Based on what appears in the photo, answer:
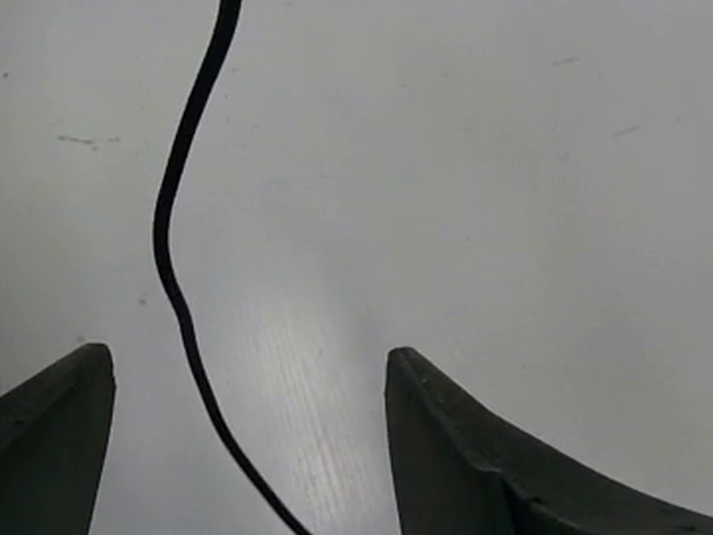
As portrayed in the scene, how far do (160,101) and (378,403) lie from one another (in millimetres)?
242

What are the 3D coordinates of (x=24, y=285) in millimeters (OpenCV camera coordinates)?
(-184, 10, 413)

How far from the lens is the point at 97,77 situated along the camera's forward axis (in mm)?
495

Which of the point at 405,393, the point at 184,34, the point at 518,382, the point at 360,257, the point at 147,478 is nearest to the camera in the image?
the point at 405,393

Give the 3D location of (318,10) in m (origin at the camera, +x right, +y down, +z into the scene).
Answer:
(-0.026, -0.175, 0.527)

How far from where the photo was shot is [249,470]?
0.360 meters

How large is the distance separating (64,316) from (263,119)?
0.560ft

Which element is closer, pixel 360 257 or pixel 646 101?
pixel 360 257

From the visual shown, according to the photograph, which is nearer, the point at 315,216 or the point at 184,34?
the point at 315,216

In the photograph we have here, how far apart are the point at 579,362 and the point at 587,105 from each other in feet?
0.563

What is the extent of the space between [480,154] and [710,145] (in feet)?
0.428

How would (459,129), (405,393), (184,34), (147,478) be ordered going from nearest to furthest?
(405,393) → (147,478) → (459,129) → (184,34)

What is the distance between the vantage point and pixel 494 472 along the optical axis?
0.286 ft

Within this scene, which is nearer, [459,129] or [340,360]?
[340,360]

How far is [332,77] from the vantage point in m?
0.494

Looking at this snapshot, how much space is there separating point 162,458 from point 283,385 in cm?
6.8

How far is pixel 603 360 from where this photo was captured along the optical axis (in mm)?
394

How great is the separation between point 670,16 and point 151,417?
0.412 meters

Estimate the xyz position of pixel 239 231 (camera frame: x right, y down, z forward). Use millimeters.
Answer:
(-66, -20, 433)

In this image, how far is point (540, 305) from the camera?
41.0cm

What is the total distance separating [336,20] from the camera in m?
0.522

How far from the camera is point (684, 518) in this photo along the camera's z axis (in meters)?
0.076

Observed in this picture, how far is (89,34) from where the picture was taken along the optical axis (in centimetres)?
51.7
